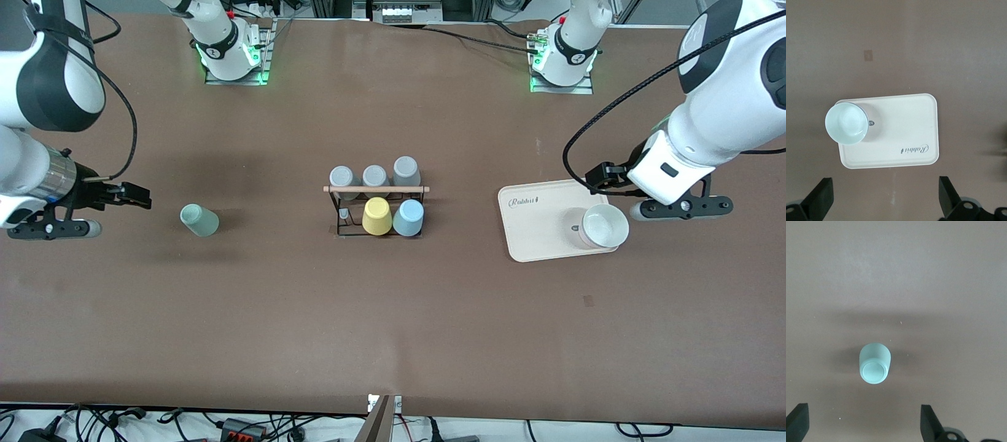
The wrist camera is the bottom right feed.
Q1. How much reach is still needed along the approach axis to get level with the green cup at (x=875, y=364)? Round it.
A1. 21 cm

